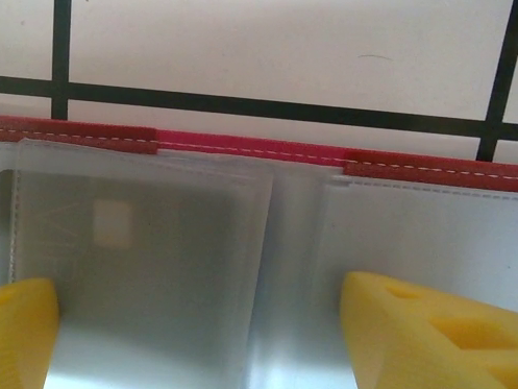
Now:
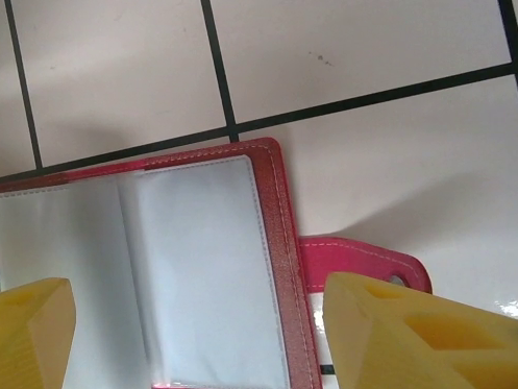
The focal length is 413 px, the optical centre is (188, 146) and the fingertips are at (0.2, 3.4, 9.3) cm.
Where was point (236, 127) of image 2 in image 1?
[499, 128]
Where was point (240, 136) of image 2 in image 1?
[499, 145]
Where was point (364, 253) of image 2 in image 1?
out of view
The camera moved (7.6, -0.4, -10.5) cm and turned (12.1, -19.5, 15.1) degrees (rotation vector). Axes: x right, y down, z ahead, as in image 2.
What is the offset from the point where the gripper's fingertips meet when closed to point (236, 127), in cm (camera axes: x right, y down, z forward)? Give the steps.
Same point in image 1: (499, 128)
Lens distortion: small
With the camera's turn undone = (499, 128) rotated by (-12.1, 19.5, -15.1) degrees = (790, 88)
Shift in x = 790 - 236 = 554 px
Pixels from centre = 790 - 188 = 602 px
Depth = (focal length * move right - pixels from centre * move ahead) / shift = (413 * 7.6 - 602 * (-10.5)) / 554 = (3138.8 - (-6321)) / 554 = 9459.8 / 554 = 17.1 cm
Right of the camera = (x - centre x) * depth / focal length = (236 - 188) * 17.1 / 413 = 2.0 cm
Down from the camera = (y - centre y) * depth / focal length = (127 - 146) * 17.1 / 413 = -0.8 cm
Offset = (right, down, depth) - fingertips = (2.0, -0.8, 17.1) - (0.2, 3.4, 9.3) = (1.8, -4.2, 7.8) cm
If I closed now, would that point be between the fingertips? no
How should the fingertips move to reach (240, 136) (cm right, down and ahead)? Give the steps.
Same point in image 1: (499, 145)
Lens distortion: small
With the camera's turn undone = (499, 145) rotated by (-12.1, 19.5, -15.1) degrees = (805, 110)
Shift in x = 805 - 240 = 565 px
Pixels from centre = 805 - 188 = 617 px
Depth = (focal length * move right - pixels from centre * move ahead) / shift = (413 * 7.6 - 617 * (-10.5)) / 565 = (3138.8 - (-6478.5)) / 565 = 9617.3 / 565 = 17.0 cm
Right of the camera = (x - centre x) * depth / focal length = (240 - 188) * 17.0 / 413 = 2.1 cm
Down from the camera = (y - centre y) * depth / focal length = (136 - 146) * 17.0 / 413 = -0.4 cm
Offset = (right, down, depth) - fingertips = (2.1, -0.4, 17.0) - (0.2, 3.4, 9.3) = (1.9, -3.8, 7.7) cm
If I closed now, would that point be between the fingertips? no
